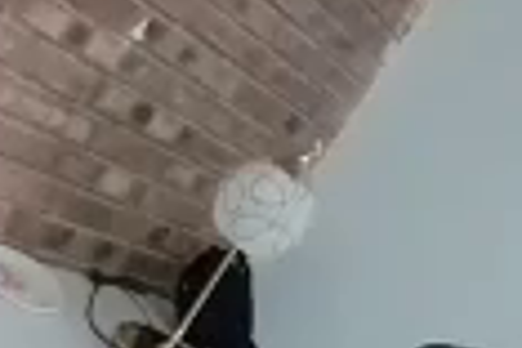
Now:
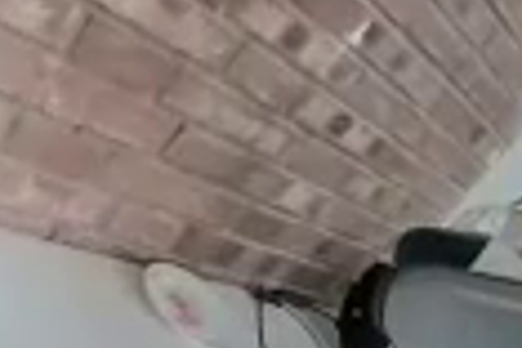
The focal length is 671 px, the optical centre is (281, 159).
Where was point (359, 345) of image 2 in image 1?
[184, 313]
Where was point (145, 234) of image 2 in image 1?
out of view
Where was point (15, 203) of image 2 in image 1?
out of view
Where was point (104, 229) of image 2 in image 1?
out of view
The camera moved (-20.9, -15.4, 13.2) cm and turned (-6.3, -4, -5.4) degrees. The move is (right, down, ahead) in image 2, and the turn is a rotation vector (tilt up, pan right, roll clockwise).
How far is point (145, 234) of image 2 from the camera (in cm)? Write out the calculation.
Same point in image 1: out of view, so can't triangulate
Depth ≈ 82.0 cm
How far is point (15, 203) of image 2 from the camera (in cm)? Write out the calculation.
Same point in image 1: out of view, so can't triangulate
Depth ≈ 68.0 cm
